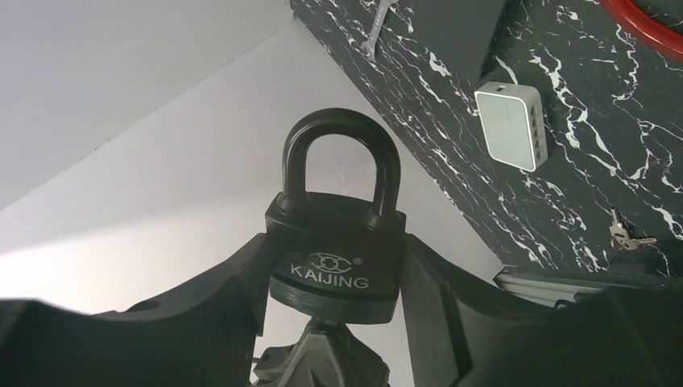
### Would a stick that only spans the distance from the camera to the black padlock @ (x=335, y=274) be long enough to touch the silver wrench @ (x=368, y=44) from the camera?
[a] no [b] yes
a

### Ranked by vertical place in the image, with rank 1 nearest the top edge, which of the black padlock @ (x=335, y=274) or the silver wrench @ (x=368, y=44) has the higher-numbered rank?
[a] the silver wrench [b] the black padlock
b

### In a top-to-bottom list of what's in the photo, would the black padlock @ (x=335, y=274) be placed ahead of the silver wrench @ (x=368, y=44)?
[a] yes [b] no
b

